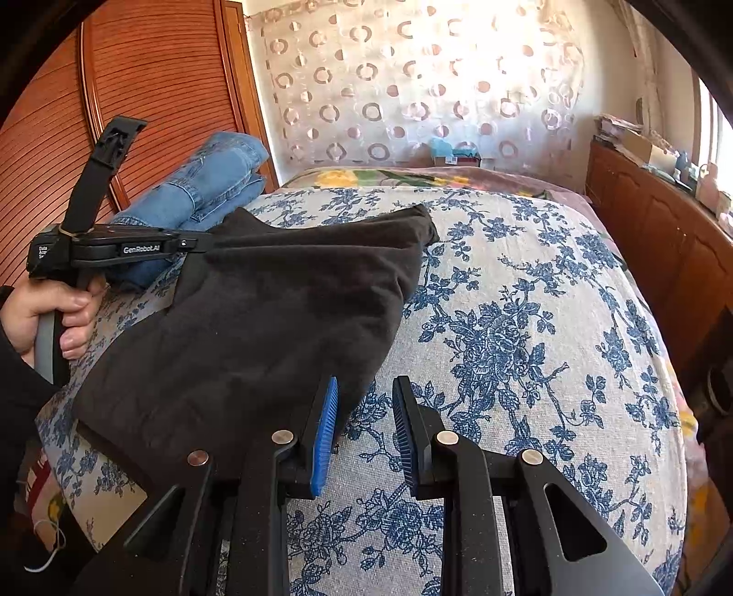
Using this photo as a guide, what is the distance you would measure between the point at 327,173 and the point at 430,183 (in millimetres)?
514

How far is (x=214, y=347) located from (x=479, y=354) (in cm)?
16.2

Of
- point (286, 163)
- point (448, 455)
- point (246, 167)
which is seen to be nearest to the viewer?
point (448, 455)

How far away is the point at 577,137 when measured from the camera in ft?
4.095

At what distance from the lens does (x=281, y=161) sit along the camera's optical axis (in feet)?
6.756

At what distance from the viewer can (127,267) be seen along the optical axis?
22.6cm

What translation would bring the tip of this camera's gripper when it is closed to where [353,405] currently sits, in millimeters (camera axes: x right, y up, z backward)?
(-6, -9, -5)

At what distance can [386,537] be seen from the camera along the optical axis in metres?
0.091

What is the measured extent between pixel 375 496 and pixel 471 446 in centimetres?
5.9

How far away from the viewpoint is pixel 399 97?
4.960 ft

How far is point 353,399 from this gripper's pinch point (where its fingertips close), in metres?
0.010

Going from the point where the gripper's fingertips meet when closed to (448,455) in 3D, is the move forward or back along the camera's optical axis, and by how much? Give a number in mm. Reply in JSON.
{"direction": "back", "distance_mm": 59}

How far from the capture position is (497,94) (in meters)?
1.291

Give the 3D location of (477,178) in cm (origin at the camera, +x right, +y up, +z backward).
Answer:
(49.4, 58.7, -107.6)

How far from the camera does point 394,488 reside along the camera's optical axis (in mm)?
107

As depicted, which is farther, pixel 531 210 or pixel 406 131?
pixel 406 131

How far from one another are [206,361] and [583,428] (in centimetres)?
22.0

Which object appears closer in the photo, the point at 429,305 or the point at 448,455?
the point at 448,455

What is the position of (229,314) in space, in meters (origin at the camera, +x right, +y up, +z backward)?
(-0.094, -0.001, -0.183)

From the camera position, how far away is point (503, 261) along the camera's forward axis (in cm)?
21.2

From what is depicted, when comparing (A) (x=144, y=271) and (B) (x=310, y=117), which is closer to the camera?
(A) (x=144, y=271)

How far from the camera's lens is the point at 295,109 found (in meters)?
1.717

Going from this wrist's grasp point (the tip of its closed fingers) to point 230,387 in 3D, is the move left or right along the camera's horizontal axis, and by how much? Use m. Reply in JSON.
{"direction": "left", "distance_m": 0.076}

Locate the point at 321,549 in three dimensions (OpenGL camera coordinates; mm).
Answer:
(-18, -100, -89)

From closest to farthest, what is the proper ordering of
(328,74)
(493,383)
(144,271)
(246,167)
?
(493,383) → (144,271) → (246,167) → (328,74)

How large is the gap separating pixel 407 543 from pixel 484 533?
68 millimetres

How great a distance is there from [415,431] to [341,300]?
10.5cm
